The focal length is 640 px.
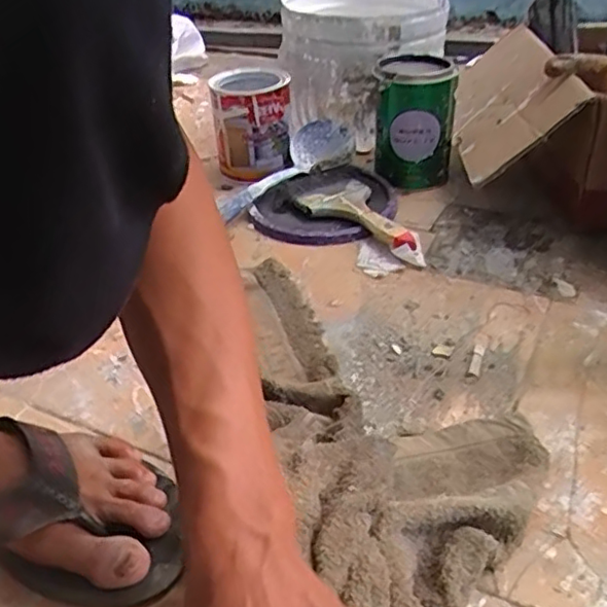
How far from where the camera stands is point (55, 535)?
0.40 meters

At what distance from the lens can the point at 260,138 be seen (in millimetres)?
830

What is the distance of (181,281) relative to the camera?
0.34m

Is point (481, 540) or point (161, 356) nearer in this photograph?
point (161, 356)

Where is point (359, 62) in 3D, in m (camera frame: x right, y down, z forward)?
(0.073, -0.314, 0.835)

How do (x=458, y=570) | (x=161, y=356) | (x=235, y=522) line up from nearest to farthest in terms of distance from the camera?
(x=235, y=522)
(x=161, y=356)
(x=458, y=570)

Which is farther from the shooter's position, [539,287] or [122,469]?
[539,287]

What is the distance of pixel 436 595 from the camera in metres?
0.38

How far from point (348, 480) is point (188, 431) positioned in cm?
14.2

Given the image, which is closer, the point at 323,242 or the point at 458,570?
the point at 458,570

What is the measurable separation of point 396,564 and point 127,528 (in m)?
0.17

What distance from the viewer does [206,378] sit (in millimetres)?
333

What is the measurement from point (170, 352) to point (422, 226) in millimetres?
489

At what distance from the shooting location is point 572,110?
0.65m

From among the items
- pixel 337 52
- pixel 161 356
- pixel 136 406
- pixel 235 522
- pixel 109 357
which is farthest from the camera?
pixel 337 52

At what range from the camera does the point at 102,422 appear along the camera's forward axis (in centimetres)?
53.0

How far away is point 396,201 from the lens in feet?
2.58

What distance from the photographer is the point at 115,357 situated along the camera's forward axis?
59.1 centimetres

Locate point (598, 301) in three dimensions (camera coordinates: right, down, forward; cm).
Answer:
(29.2, -0.2, 63.6)

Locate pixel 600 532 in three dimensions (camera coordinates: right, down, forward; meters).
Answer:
(0.197, 0.152, 0.427)

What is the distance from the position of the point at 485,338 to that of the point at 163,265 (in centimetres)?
35.3

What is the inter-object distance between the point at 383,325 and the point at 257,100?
0.37 metres

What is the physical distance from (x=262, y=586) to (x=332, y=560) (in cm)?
6.6
